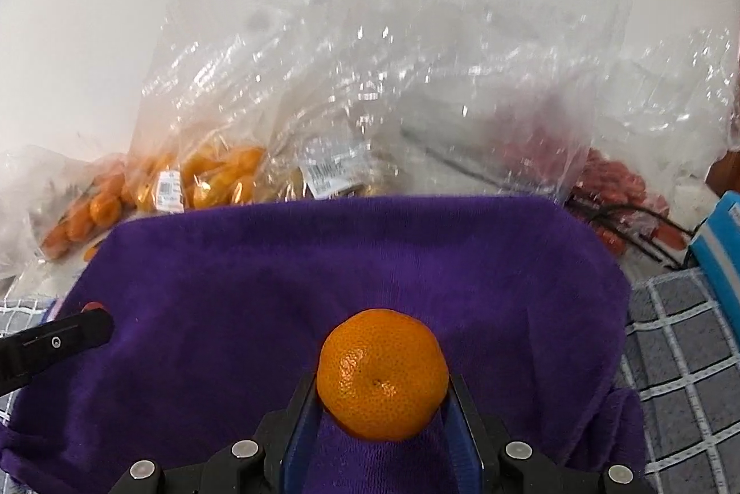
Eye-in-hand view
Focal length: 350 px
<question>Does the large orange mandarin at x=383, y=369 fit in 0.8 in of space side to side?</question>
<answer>no</answer>
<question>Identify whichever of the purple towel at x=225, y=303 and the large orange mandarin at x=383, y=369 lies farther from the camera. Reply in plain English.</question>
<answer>Of the pair the purple towel at x=225, y=303 and the large orange mandarin at x=383, y=369, the one farther out is the purple towel.</answer>
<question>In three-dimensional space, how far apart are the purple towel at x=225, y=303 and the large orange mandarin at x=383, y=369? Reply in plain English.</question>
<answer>The purple towel at x=225, y=303 and the large orange mandarin at x=383, y=369 sit about 14 cm from each other.</answer>
